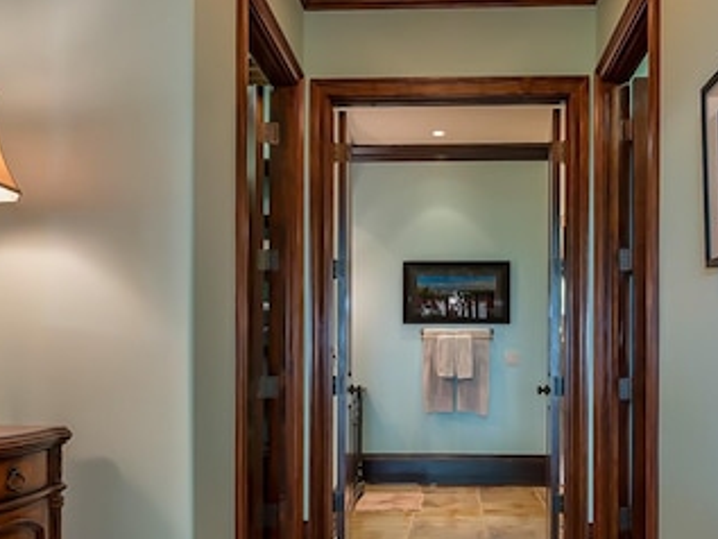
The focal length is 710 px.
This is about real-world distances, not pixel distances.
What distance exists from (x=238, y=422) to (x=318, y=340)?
106 centimetres

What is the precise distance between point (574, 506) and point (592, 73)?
2.01 meters

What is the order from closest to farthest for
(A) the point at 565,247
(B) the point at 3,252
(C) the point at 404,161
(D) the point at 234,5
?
(B) the point at 3,252 < (D) the point at 234,5 < (A) the point at 565,247 < (C) the point at 404,161

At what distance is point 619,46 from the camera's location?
2.97 m

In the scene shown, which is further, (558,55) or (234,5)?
(558,55)

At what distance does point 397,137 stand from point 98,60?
11.3 feet

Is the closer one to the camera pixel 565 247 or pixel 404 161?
pixel 565 247

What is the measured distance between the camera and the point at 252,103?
3.37 meters

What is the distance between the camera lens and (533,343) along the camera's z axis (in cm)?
577

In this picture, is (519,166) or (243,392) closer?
(243,392)

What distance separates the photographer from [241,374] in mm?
2340

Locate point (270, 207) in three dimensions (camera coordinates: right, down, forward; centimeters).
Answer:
(-40, -27, 331)

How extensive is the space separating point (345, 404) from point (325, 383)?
0.85 ft

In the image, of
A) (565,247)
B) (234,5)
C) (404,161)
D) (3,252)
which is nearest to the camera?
(3,252)

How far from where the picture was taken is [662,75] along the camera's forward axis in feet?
7.70

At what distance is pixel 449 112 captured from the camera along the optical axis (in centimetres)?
467

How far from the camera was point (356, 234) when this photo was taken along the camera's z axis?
6.01m

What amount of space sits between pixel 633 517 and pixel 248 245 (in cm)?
206

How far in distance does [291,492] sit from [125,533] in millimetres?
1322

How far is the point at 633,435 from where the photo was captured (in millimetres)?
3062

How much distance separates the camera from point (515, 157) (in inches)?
207

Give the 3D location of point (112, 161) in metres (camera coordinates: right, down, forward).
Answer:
(-0.68, -0.29, 2.02)

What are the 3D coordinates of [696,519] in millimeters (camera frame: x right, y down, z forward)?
(935, 695, 1901)
